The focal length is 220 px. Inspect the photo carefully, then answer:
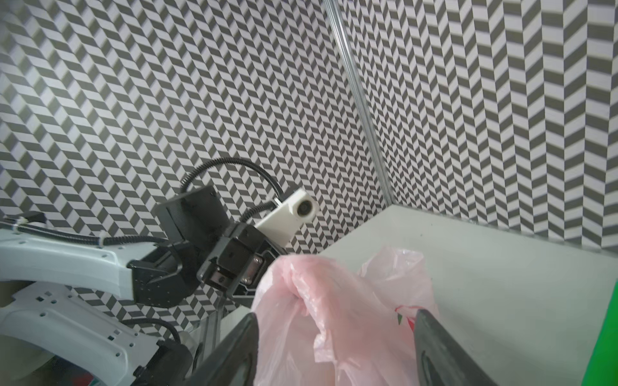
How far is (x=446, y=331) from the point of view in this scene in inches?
2.91

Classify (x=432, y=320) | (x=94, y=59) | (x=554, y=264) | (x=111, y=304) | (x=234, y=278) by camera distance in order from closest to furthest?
(x=432, y=320), (x=234, y=278), (x=554, y=264), (x=94, y=59), (x=111, y=304)

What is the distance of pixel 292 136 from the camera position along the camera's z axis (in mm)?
715

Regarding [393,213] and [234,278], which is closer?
[234,278]

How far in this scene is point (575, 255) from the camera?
38.9 centimetres

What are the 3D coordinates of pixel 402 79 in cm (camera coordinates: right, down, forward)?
(20.9, -31.2, 59.5)

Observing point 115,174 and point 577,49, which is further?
point 115,174

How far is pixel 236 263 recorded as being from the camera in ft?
0.747

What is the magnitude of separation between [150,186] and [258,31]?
513mm

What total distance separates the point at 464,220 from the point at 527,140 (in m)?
0.260

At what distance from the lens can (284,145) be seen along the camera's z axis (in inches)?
27.87

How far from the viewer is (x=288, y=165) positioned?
72.2 centimetres

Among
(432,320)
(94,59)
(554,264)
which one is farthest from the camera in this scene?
(94,59)

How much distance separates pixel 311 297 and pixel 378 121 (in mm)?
720

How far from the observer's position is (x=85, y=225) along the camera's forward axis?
54.3 cm

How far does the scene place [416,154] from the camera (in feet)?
2.209

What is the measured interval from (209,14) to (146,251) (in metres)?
0.600

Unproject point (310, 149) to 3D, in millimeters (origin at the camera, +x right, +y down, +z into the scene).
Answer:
(-55, -164, 745)

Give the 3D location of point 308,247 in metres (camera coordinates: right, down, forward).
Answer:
(-0.065, 0.164, 0.792)

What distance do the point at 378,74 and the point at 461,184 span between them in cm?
38.7

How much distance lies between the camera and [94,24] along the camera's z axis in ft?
1.629

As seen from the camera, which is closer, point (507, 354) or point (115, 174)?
point (507, 354)

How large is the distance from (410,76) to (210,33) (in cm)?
54.6
